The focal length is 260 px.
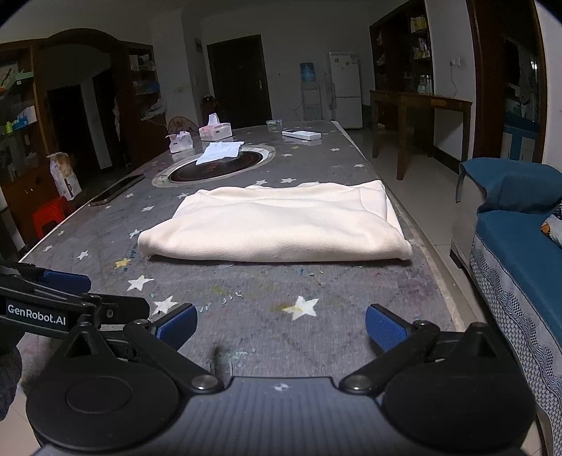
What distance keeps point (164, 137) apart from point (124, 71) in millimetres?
1335

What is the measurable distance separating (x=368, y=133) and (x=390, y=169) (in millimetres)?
1899

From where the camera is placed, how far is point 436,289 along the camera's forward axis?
0.186 m

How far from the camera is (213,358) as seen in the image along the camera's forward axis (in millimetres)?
162

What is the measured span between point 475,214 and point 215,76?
4.847 m

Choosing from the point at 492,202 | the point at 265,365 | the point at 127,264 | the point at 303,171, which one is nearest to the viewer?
the point at 265,365

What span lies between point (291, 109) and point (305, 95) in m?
0.377

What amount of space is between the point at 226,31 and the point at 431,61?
365.0 cm

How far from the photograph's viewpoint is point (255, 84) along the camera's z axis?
418.8 centimetres

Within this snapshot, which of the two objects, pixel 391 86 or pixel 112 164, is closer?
pixel 391 86

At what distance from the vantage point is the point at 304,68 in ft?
13.015

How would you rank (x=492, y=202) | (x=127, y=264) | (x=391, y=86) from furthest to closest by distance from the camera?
(x=391, y=86)
(x=492, y=202)
(x=127, y=264)

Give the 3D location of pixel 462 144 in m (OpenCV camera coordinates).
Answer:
(1.727, -0.936, 1.919)

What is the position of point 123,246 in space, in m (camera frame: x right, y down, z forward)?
(-0.213, 0.004, 0.310)

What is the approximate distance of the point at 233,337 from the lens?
0.176 m

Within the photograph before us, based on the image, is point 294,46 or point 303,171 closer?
point 303,171

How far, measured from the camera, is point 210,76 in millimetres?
4074

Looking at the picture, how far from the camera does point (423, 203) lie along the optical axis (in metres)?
1.698

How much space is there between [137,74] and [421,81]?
3811 millimetres

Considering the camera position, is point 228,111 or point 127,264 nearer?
point 127,264

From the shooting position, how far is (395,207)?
1.020 feet

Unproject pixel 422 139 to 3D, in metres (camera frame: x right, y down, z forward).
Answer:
(1.782, -1.311, 2.764)

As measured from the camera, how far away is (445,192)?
1.843m
